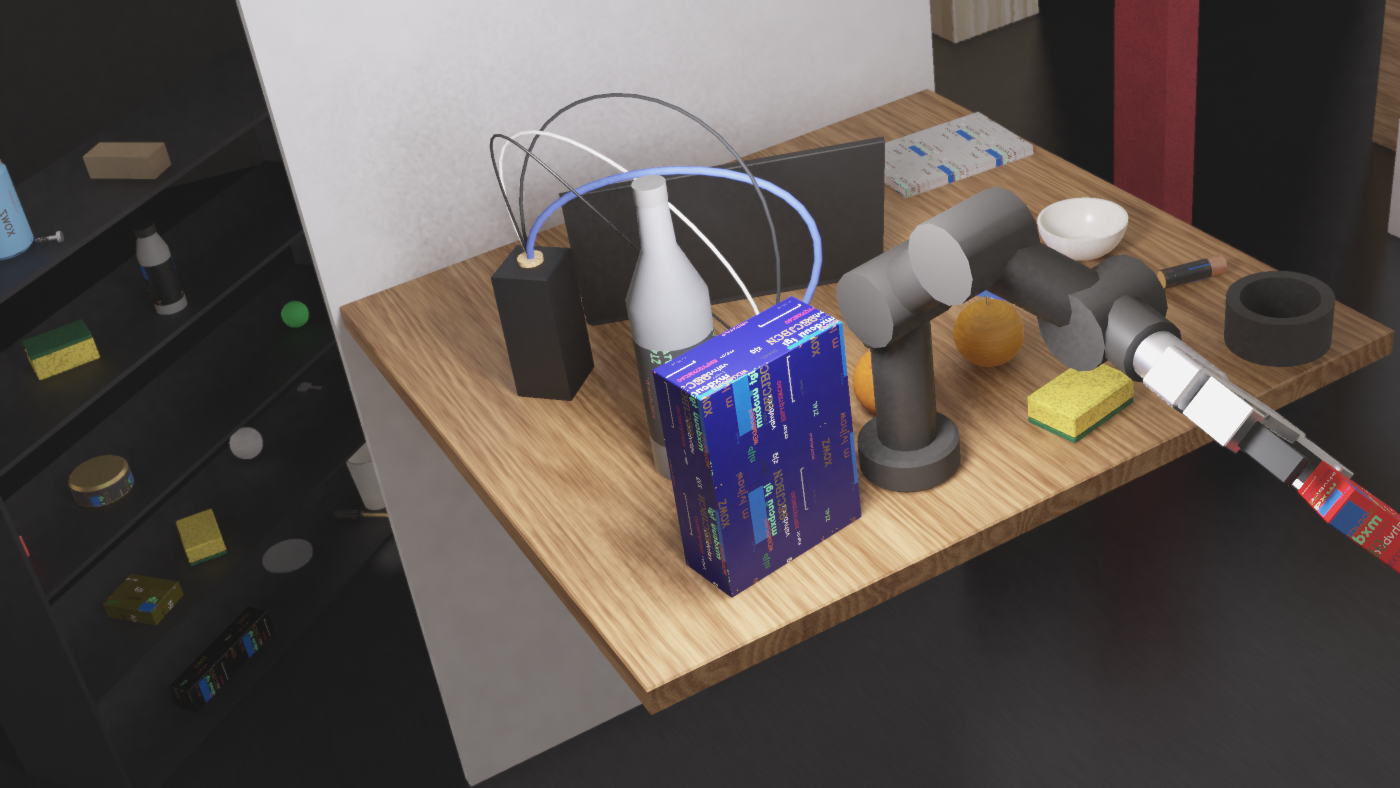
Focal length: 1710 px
estimated depth of the bowl located at (1083, 227) (m): 1.90
depth reading for the sponge located at (1080, 401) (m): 1.60
distance from camera to the battery located at (1192, 271) (m): 1.79
farther object (the point at (534, 64) | the point at (788, 697)): point at (788, 697)
the point at (241, 346) depth estimate (m): 2.75
